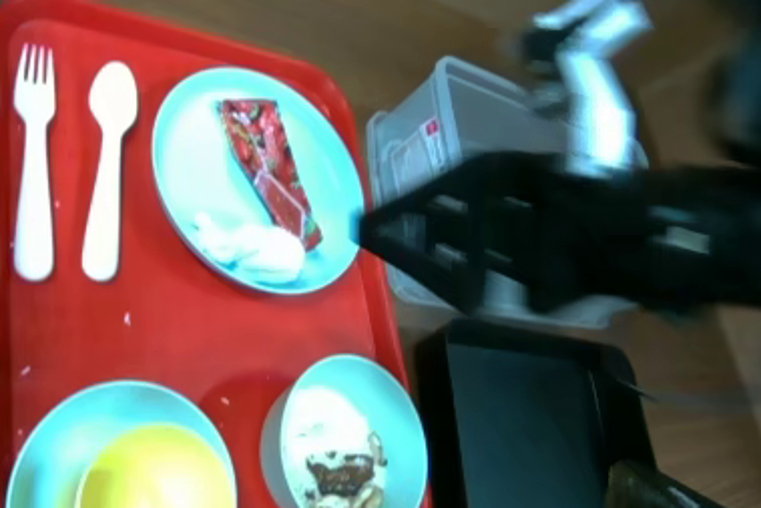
Which side of centre would the white spoon located at 115,97 appear on in a copy of this photo wrongly mirrored left-to-right twice, right or left?
Answer: Left.
Would the test x > width / 2 evaluate to true for the blue plate located at 199,177?
Answer: No.
Does the left side of the frame lie nearer to the blue plate located at 199,177 than the right side does?
Answer: Yes.
When packing items in order from the camera's right side to its left side, would the gripper be packed after the white spoon located at 115,97?
Answer: No.
